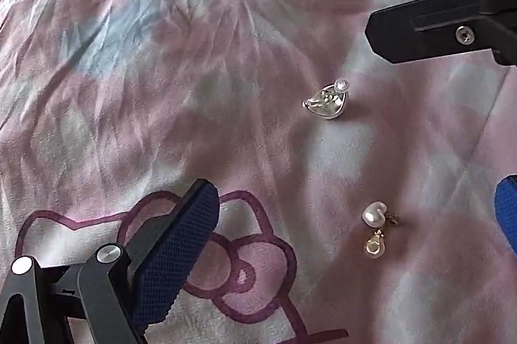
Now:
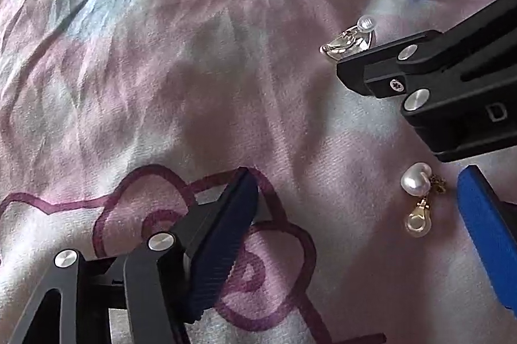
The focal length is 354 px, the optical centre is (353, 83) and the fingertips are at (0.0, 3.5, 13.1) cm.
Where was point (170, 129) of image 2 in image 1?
[180, 164]
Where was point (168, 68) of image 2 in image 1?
[177, 113]
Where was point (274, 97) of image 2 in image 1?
[264, 141]
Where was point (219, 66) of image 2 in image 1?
[219, 113]
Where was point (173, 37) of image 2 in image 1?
[179, 85]
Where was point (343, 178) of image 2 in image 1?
[318, 208]
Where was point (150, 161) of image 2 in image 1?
[162, 189]
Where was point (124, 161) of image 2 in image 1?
[140, 188]
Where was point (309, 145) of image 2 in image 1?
[291, 180]
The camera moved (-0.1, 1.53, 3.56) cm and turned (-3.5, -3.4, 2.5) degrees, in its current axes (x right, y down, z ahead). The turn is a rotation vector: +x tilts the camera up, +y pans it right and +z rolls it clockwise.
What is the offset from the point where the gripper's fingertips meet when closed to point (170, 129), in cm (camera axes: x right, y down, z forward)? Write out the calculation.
In image 1: (180, 164)
Lens distortion: noticeable, but triangulation still works here
Without the rotation = (180, 164) rotated by (3.5, 3.4, -2.5) degrees = (210, 146)
Parallax in x = 210 - 170 = 40 px
Pixels from centre = 210 - 353 = -143 px
Depth = (focal length × move right - pixels from centre × move ahead) / parallax = (354 × (-0.1) - (-143) × 3.56) / 40 = (-35.4 - (-509.08)) / 40 = 473.68 / 40 = 11.8 cm
Right of the camera ≈ -6.8 cm
Down from the camera ≈ 1.7 cm
Offset = (right, down, depth) - fingertips = (-6.8, 1.7, 11.8) - (0.0, 3.5, 13.1) = (-6.8, -1.8, -1.3) cm
Between the fingers? no
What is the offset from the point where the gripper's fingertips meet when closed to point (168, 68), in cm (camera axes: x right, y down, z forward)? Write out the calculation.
In image 1: (177, 113)
Lens distortion: noticeable, but triangulation still works here
Without the rotation = (177, 113) rotated by (3.5, 3.4, -2.5) degrees = (204, 98)
Parallax in x = 204 - 168 = 36 px
Pixels from centre = 204 - 353 = -149 px
Depth = (focal length × move right - pixels from centre × move ahead) / parallax = (354 × (-0.1) - (-149) × 3.56) / 36 = (-35.4 - (-530.44)) / 36 = 495.04 / 36 = 13.8 cm
Right of the camera ≈ -8.0 cm
Down from the camera ≈ -0.7 cm
Offset = (right, down, depth) - fingertips = (-8.0, -0.7, 13.8) - (0.0, 3.5, 13.1) = (-8.0, -4.2, 0.7) cm
Between the fingers? no
